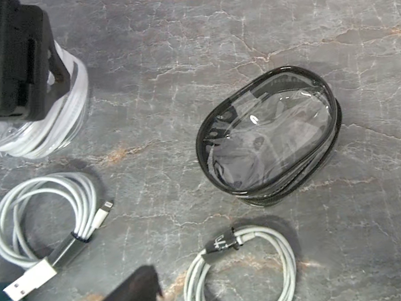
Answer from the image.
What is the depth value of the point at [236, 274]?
22.1 centimetres
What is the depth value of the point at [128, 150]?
28.6 centimetres
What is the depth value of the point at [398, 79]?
21.7 centimetres
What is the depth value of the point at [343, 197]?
20.8 centimetres
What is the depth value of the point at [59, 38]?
36.2 centimetres
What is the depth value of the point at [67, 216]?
28.5 centimetres
